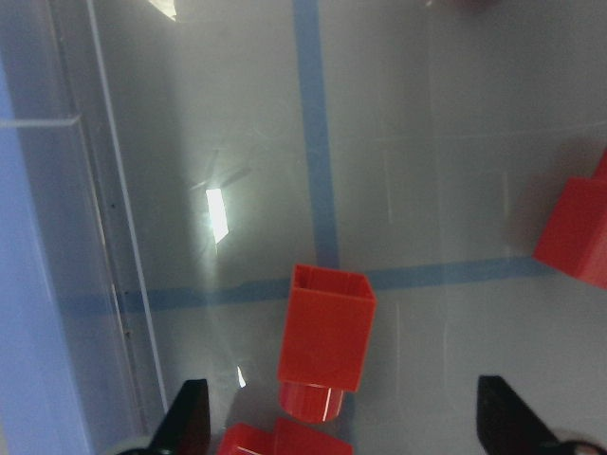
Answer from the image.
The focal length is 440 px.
- fingertip-to-red block at x=323, y=337 distance: 1.8 centimetres
